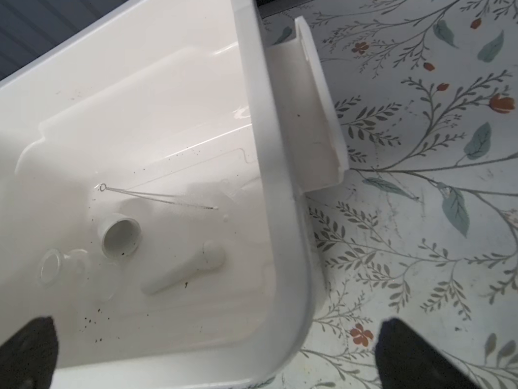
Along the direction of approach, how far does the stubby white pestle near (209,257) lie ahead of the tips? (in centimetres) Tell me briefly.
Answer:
Close to 18.8 centimetres.
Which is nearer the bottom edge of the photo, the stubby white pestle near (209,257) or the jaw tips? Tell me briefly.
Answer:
The jaw tips are closer to the bottom edge than the stubby white pestle near (209,257).
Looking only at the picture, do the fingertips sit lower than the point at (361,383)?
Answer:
No.
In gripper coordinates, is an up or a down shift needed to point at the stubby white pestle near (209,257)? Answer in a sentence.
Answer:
Move down.
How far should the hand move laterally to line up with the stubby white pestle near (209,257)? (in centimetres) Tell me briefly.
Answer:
0.4 centimetres to the left, roughly.
